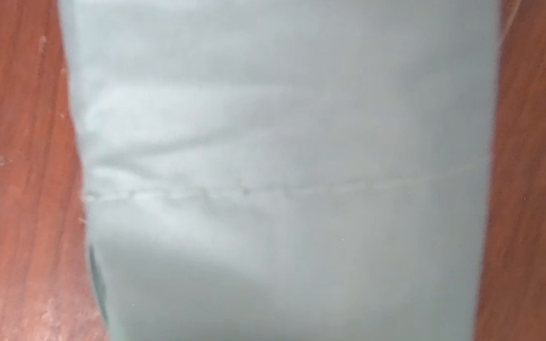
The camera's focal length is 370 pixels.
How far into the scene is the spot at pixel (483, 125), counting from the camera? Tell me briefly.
Roughly 0.093 meters from the viewpoint.
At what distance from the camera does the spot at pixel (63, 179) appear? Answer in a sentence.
The depth is 0.084 meters.
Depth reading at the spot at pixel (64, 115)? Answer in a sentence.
It's 0.082 meters away.
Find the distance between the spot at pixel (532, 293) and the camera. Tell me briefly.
Roughly 0.097 meters.
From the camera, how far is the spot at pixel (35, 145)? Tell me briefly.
Close to 0.082 meters.
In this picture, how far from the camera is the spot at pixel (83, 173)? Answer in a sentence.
It's 0.084 meters away.
